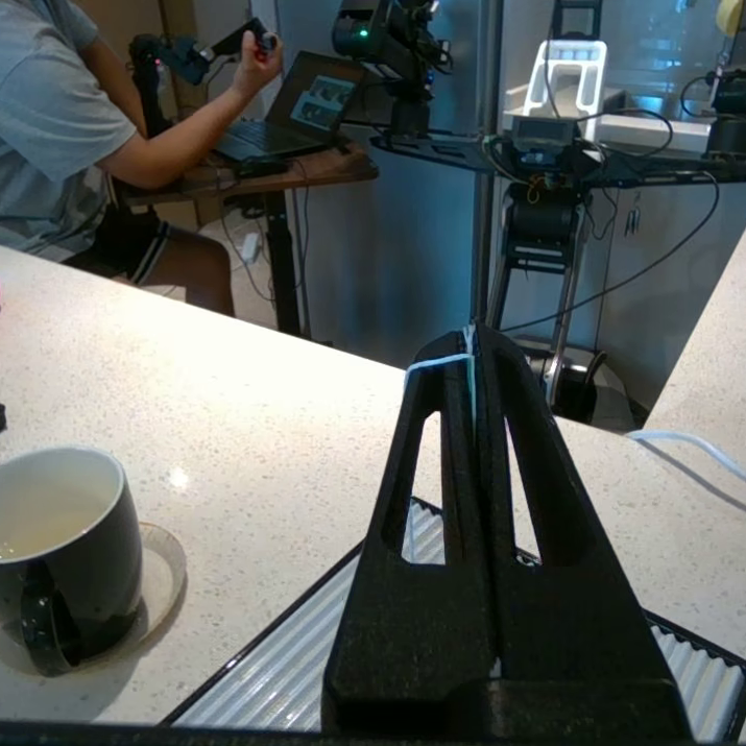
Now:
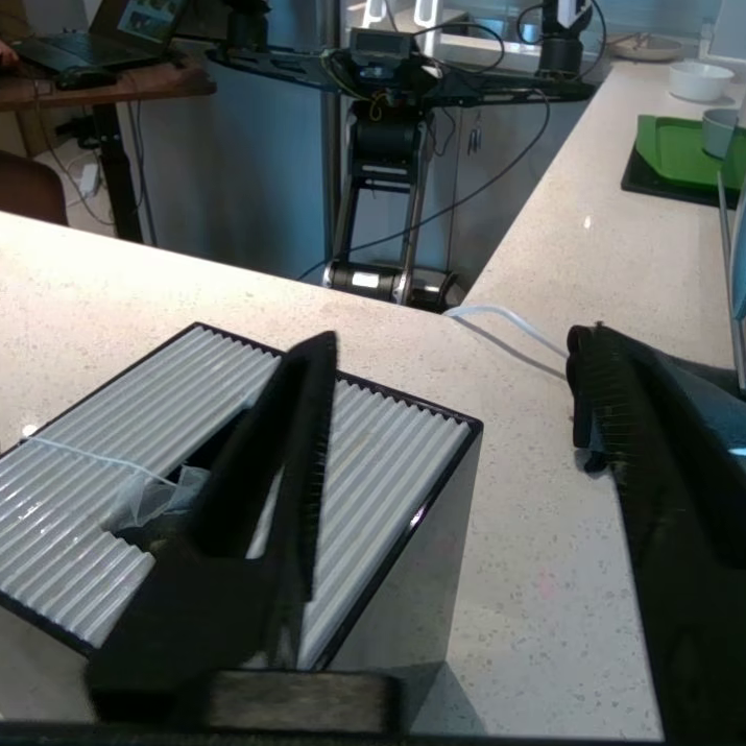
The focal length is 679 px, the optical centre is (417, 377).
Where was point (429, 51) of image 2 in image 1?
[590, 135]
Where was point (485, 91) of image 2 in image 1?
[648, 173]
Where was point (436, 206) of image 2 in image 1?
[590, 287]
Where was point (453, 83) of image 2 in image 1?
[615, 167]
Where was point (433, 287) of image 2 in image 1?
[580, 366]
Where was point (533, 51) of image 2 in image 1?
[701, 131]
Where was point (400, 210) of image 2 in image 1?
[552, 290]
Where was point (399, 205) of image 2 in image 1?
[551, 285]
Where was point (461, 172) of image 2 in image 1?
[616, 251]
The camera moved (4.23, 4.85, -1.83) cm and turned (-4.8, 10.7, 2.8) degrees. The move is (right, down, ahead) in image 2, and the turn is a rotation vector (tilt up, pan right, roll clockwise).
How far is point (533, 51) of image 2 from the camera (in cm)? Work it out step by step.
Match in image 1: (701, 131)
Lens distortion: small
Without the rotation = (701, 131) rotated by (4.8, -10.7, -2.8) degrees = (555, 70)
Shift in x = 555 - 533 = 22 px
Pixels from centre = 555 - 417 = 138 px
Depth = (focal length × move right - pixels from centre × move ahead) / shift = (679 × 4.23 - 138 × (-1.83)) / 22 = (2872.17 - (-252.54)) / 22 = 3124.71 / 22 = 142.0 cm
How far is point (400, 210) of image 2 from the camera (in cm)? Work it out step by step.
Match in image 1: (552, 290)
Lens distortion: small
Without the rotation = (552, 290) rotated by (4.8, -10.7, -2.8) degrees = (419, 230)
Shift in y = 230 - 210 = 20 px
Pixels from centre = 230 - 377 = -147 px
Depth = (focal length × move down - pixels from centre × move ahead) / shift = (679 × 4.85 - (-147) × (-1.83)) / 20 = (3293.15 - 269.01) / 20 = 3024.14 / 20 = 151.2 cm
